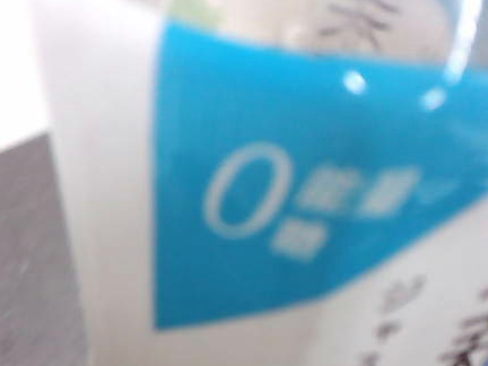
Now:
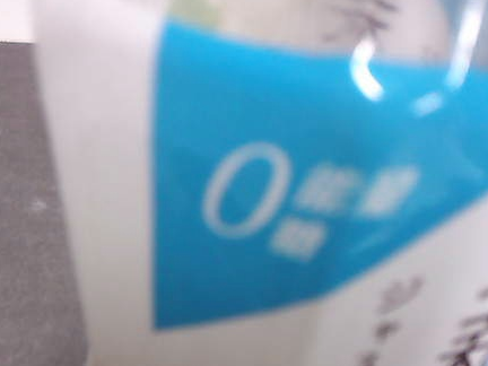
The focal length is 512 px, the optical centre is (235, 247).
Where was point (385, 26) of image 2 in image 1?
moved
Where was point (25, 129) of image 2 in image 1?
[49, 234]
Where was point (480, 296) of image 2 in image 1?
moved
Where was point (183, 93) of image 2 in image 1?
moved
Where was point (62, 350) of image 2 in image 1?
out of view
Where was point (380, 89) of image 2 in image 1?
moved
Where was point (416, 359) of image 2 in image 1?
moved
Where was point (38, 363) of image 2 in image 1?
out of view
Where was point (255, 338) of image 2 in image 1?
moved
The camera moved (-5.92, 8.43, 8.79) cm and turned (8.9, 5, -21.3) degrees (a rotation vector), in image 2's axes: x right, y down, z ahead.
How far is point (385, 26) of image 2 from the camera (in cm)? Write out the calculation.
In image 1: it moved, so can't triangulate
Depth by eye ≈ 9.2 cm
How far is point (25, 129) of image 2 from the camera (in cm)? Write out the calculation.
In image 1: (49, 234)
Lens distortion: small
With the camera's turn undone = (49, 234) rotated by (-8.9, -5, 21.3) degrees = (2, 235)
Disparity in y = 235 - 129 = 106 px
Pixels from centre = 235 - 247 = -12 px
Depth = (focal length × move down - pixels from centre × move ahead) / disparity = (512 × 8.43 - (-12) × 8.79) / 106 = (4316.16 - (-105.48)) / 106 = 4421.64 / 106 = 41.7 cm
